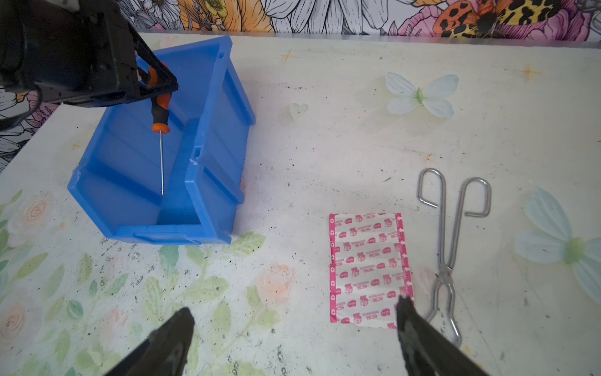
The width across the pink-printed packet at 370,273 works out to 0.087m.
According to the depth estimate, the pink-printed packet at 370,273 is 0.237m from the camera.
